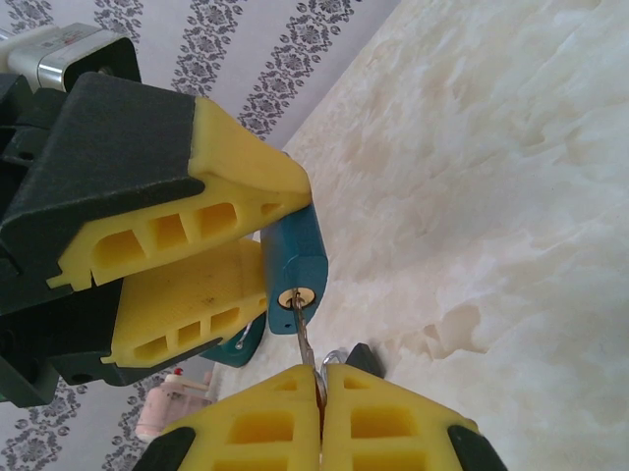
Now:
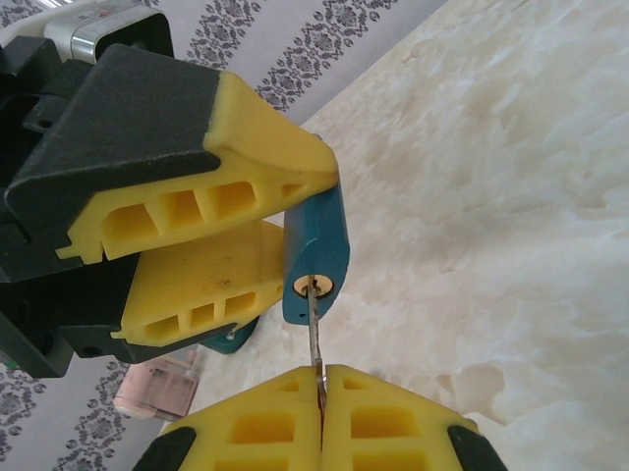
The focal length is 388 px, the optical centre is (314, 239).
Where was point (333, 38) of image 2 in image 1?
[302, 57]
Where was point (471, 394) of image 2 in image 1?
[453, 335]
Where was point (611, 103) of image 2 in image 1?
[539, 53]
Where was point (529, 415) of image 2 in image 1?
[503, 337]
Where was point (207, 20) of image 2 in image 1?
[184, 59]
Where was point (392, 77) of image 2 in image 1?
[359, 80]
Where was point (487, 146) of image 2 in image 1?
[444, 117]
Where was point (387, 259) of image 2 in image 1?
[371, 239]
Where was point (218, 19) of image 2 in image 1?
[194, 57]
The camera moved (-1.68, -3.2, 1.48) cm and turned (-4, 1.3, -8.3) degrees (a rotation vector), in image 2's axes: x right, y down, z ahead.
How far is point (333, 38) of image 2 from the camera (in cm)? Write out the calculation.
In image 1: (302, 57)
Lens distortion: small
Without the rotation = (302, 57) rotated by (4, -1.3, 8.3) degrees = (322, 22)
Parallax in y = 22 − 38 = -16 px
Pixels from centre = 22 − 239 = -217 px
Depth = (focal length × move down − pixels from centre × move ahead) / parallax = (388 × (-3.2) − (-217) × 1.48) / (-16) = (-1241.6 − (-321.16)) / (-16) = -920.44 / (-16) = 57.5 cm
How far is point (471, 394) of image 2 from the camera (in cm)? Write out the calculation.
In image 1: (453, 335)
Lens distortion: small
Without the rotation = (453, 335) rotated by (4, -1.3, 8.3) degrees = (428, 324)
Parallax in y = 324 − 394 = -70 px
Pixels from centre = 324 − 239 = 85 px
Depth = (focal length × move down − pixels from centre × move ahead) / parallax = (388 × (-3.2) − 85 × 1.48) / (-70) = (-1241.6 − 125.8) / (-70) = -1367.4 / (-70) = 19.5 cm
